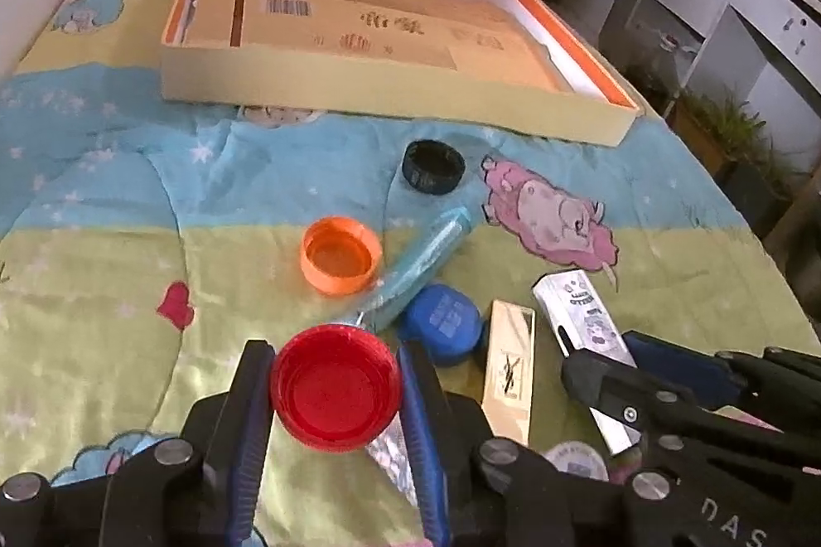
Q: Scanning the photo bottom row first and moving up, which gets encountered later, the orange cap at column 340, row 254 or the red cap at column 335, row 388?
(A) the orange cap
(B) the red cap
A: (A) the orange cap
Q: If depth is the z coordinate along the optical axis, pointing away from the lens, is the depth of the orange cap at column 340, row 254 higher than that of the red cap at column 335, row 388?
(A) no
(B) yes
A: (B) yes
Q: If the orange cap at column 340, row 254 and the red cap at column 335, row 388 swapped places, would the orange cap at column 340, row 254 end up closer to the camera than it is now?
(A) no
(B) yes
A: (B) yes
